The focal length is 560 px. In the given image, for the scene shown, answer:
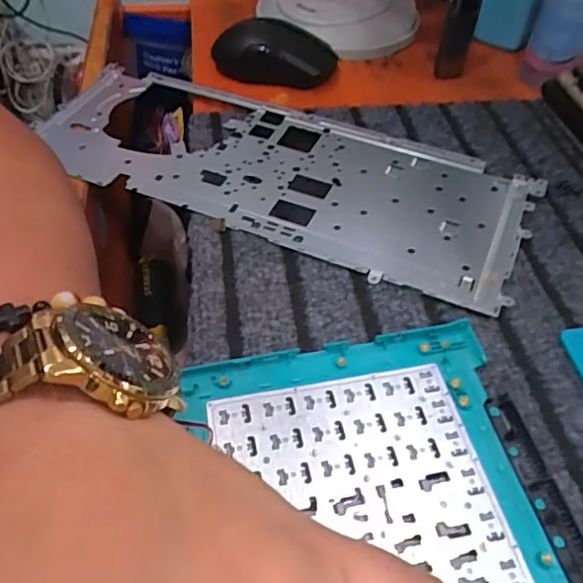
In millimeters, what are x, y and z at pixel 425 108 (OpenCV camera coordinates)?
(105, -144, 439)

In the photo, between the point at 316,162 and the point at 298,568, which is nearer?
the point at 298,568

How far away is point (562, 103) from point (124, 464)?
431mm

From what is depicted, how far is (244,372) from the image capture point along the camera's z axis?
26.4 centimetres

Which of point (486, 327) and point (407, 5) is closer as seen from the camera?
point (486, 327)

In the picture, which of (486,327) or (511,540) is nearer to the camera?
(511,540)

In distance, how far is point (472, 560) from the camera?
8.25 inches

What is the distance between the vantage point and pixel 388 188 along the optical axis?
0.361 metres

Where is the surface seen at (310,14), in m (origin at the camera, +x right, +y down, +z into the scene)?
(0.018, -0.261, 0.525)

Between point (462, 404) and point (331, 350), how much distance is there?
0.066 meters

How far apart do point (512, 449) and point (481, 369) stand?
0.142 feet

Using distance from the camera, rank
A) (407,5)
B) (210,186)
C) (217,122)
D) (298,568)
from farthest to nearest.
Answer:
(407,5), (217,122), (210,186), (298,568)

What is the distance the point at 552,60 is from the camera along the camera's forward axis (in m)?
0.456

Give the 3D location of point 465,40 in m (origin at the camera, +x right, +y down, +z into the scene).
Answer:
(0.150, -0.216, 0.479)

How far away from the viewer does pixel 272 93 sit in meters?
0.466

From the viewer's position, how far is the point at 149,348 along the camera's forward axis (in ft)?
0.600

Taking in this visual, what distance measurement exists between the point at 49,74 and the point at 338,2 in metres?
1.089

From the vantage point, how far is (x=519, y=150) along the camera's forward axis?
1.339 feet

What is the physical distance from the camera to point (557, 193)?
369 mm

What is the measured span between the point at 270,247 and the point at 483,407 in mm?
146

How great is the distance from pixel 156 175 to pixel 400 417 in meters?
0.229

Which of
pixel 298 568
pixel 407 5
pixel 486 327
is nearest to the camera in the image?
pixel 298 568

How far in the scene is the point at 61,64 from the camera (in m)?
1.342
